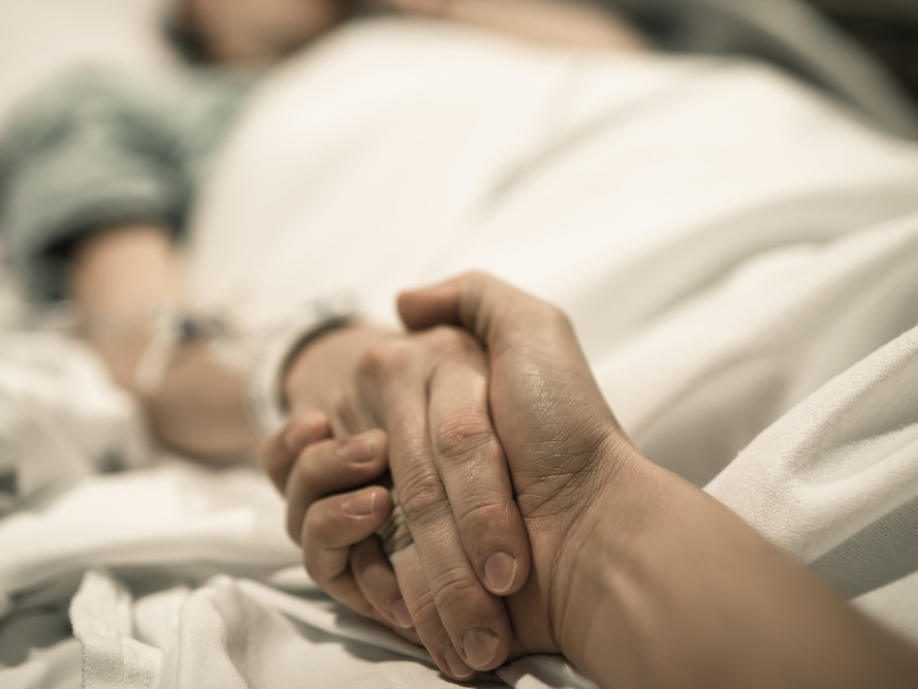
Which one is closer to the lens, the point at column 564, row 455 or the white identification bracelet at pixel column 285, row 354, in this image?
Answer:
point at column 564, row 455
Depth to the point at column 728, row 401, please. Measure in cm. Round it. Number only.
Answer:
25
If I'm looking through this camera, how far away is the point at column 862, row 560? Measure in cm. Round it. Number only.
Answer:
20
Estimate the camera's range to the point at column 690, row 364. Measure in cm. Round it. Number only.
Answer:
25
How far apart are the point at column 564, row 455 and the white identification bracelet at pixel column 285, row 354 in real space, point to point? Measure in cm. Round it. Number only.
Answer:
13
